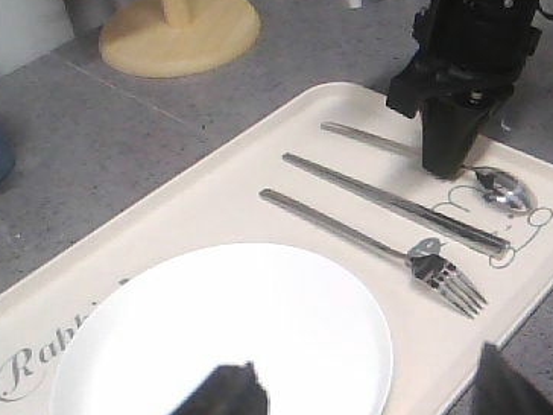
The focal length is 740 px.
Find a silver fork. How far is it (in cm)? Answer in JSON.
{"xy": [432, 269], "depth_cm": 45.1}
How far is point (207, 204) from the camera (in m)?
0.529
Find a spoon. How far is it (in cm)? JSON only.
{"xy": [506, 190], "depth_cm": 51.4}
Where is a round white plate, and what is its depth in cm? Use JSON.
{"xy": [277, 307], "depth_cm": 45.1}
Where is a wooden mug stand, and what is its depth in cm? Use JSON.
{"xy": [178, 31], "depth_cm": 69.1}
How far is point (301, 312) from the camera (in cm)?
44.6
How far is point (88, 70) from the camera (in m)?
0.673
